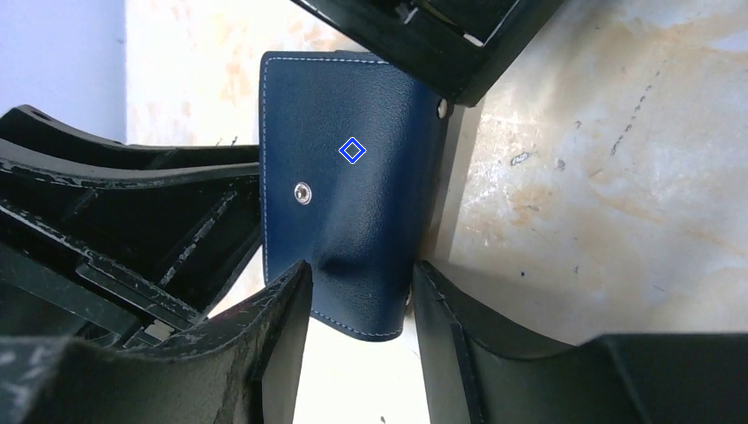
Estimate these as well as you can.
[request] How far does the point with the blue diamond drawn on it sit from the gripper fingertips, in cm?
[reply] I estimate 4.6 cm.
